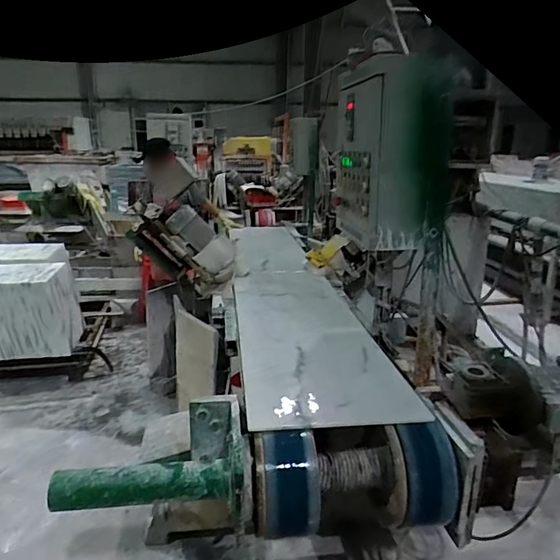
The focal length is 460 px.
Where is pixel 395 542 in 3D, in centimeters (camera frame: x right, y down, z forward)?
(40.6, 92.8, 163.5)

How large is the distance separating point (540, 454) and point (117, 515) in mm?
1471

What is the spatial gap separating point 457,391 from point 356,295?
120.0cm

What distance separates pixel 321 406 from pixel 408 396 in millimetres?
226

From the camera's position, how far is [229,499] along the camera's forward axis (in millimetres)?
1033

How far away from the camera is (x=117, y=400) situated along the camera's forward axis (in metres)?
2.50

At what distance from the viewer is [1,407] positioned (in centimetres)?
237.8

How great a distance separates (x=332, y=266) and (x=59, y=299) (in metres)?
1.52

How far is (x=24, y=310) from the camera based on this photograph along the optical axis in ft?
8.15

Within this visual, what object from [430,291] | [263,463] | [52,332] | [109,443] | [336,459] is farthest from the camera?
[52,332]

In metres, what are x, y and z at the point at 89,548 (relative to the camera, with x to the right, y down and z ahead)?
(-0.681, 0.959, 1.652)

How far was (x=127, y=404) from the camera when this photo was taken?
2480 mm

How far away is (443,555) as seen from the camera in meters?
1.61

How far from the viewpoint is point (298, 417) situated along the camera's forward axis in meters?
1.12

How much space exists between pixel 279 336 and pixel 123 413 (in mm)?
1285

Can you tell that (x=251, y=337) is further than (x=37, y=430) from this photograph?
No

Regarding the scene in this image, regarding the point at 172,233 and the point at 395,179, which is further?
the point at 172,233

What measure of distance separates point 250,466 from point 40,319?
194.0 cm

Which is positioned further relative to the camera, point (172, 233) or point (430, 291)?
point (172, 233)

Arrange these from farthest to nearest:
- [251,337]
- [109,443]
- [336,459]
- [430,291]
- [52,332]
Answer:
[52,332] → [109,443] → [251,337] → [430,291] → [336,459]

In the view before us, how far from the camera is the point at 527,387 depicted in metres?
1.08

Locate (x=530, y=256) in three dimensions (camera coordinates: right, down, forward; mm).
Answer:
(1416, -130, 2615)

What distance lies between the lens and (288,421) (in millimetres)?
1104
